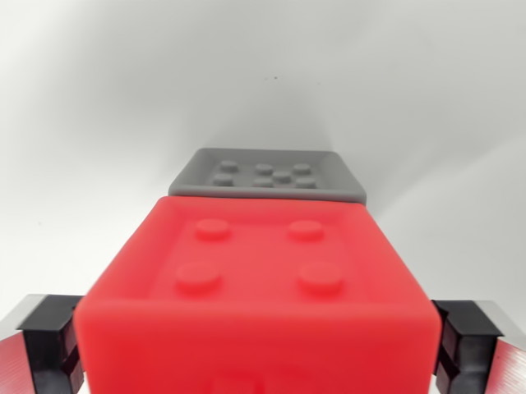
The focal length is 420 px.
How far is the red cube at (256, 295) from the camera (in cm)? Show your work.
Physical size ≈ 5.5 cm
Edge pixels: (86, 295), (425, 295)
Size in the image = 425 − 86 = 339 px
Distance = focal length × physical size ÷ size in the image = 420 × 5.5 ÷ 339 = 6.8 cm
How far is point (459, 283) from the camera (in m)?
0.18
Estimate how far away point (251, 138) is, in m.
0.16
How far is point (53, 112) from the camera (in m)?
0.15
